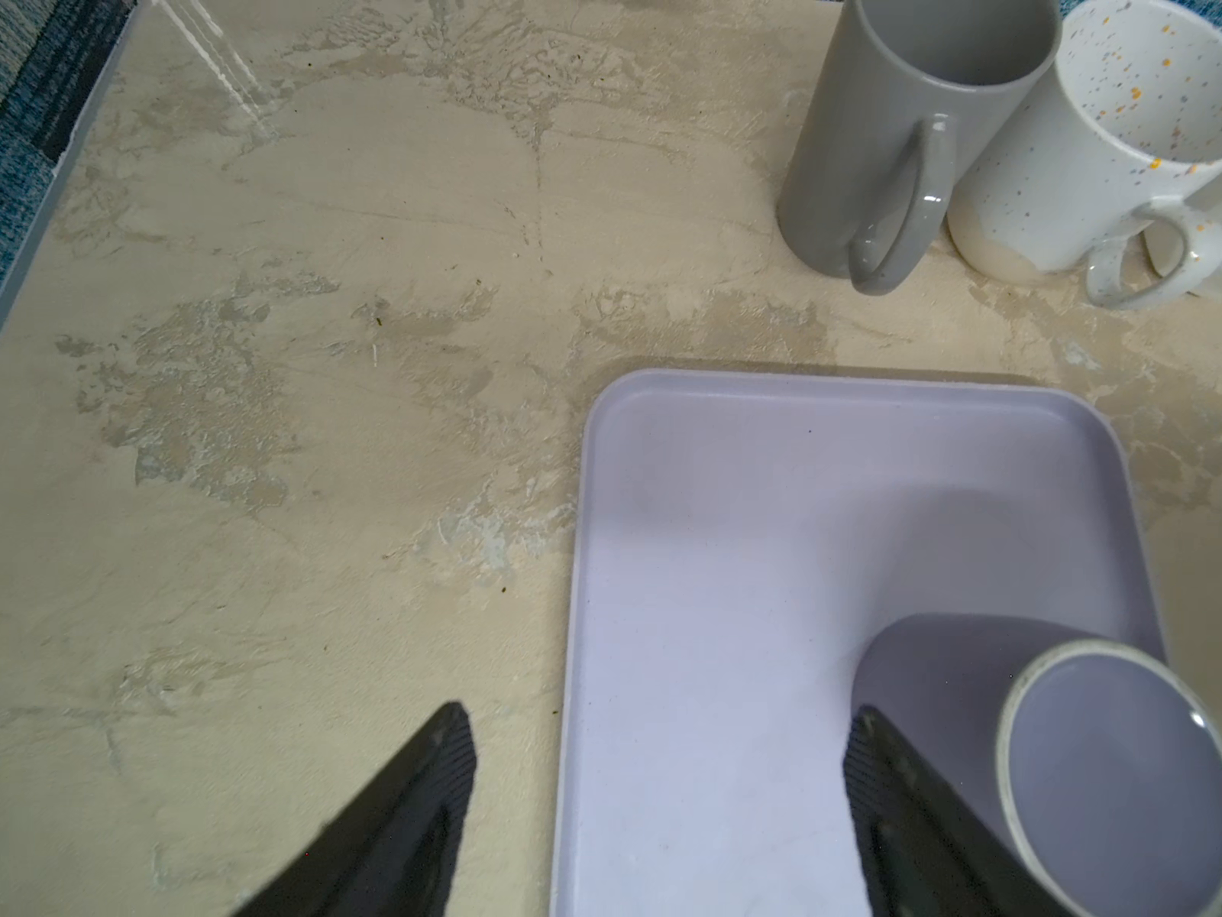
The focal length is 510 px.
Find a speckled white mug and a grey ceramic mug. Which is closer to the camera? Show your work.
Speckled white mug: pixel (1144, 109), depth ≈ 25.4 cm
Grey ceramic mug: pixel (910, 81), depth ≈ 18.4 cm
Compare the depths: 18.4 < 25.4
Closer: grey ceramic mug
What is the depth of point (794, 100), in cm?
32.5
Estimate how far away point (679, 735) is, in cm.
22.1
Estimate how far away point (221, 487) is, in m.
0.243
